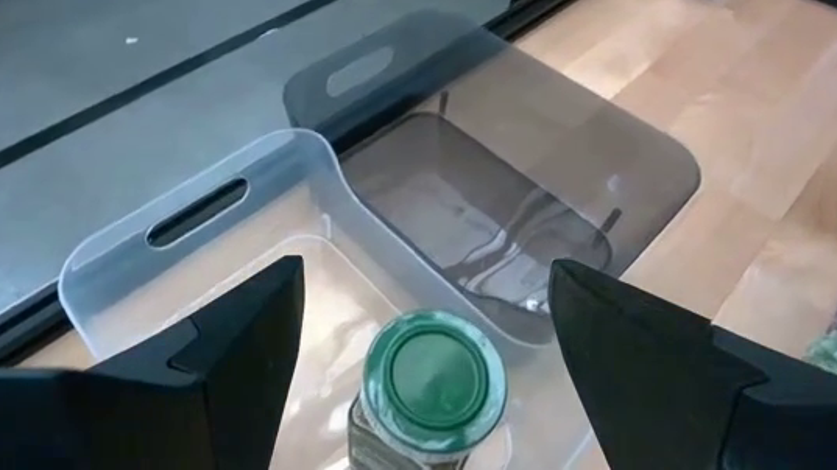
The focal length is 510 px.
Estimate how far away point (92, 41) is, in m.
1.788
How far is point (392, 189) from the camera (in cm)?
34.3
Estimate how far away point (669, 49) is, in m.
0.447
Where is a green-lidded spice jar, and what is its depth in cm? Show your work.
Location: (429, 405)
Edges: (362, 390), (505, 390)
Span in pixels = 505 - 362 = 143 px
Physical span ~ 3.9 cm
Distance from the camera = focal length * physical span / span in pixels = 510 * 3.9 / 143 = 13.9 cm
